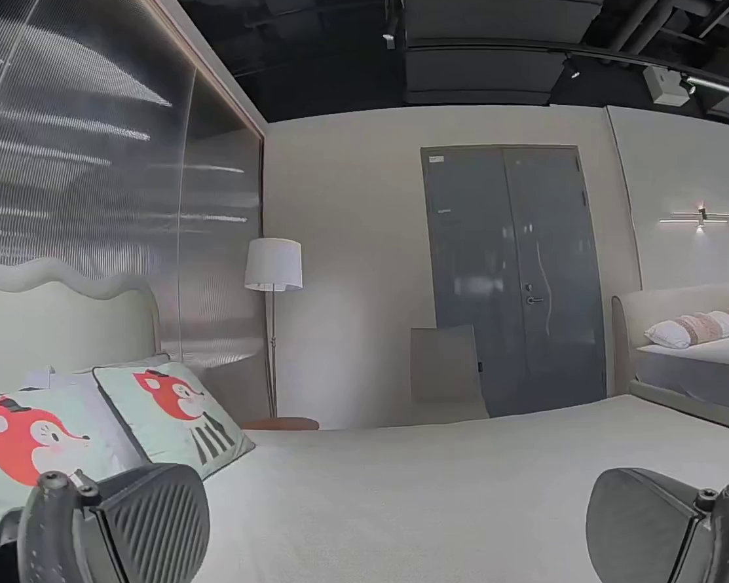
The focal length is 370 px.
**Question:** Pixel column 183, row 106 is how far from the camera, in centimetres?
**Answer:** Around 188.3 cm.

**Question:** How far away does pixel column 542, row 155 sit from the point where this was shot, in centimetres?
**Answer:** Roughly 289.0 cm from the viewpoint.

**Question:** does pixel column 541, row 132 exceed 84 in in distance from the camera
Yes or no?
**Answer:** yes

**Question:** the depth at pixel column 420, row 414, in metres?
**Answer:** I'd say 1.772 m.

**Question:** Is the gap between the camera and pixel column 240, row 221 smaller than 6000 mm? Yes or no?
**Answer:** yes

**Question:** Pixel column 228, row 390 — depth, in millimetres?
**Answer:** I'd say 2234 mm.

